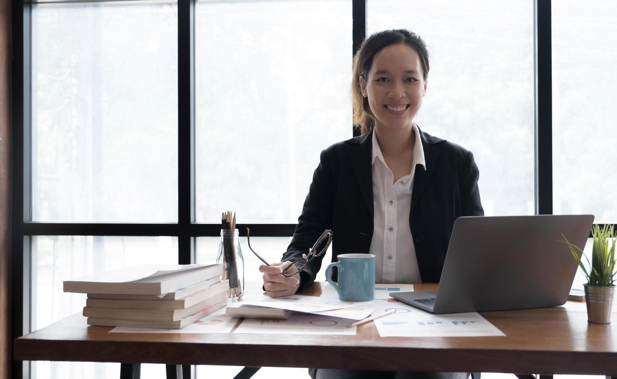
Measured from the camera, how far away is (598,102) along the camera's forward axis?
2.19 m

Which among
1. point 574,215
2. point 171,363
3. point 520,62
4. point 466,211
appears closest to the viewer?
point 171,363

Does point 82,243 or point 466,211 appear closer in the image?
point 466,211

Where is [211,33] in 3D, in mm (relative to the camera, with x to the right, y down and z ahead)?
(-490, -786, 2375)

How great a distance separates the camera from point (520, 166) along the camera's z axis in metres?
2.24

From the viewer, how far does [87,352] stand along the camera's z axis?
0.80 meters

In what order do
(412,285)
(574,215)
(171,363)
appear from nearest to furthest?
(171,363) < (574,215) < (412,285)

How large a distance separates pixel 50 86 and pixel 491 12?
2.23 m

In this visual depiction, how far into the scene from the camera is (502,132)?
88.4 inches

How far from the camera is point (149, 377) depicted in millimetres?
2457

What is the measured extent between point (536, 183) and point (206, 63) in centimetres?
171

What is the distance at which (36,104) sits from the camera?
2441 mm

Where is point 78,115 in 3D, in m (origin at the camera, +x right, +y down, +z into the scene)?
(-1.19, -0.38, 2.43)

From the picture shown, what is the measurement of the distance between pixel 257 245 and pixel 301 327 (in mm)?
1492

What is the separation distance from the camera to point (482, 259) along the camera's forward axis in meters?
0.92

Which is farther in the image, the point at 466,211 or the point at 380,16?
the point at 380,16

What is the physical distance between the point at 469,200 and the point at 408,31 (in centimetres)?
64

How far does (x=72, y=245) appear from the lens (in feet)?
7.99

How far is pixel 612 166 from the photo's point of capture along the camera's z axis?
219cm

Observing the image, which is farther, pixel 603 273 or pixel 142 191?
pixel 142 191

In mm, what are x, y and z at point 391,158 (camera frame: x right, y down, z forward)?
(297, -111, 1679)

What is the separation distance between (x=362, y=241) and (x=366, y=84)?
0.58m

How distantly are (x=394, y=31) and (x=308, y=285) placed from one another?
37.5 inches
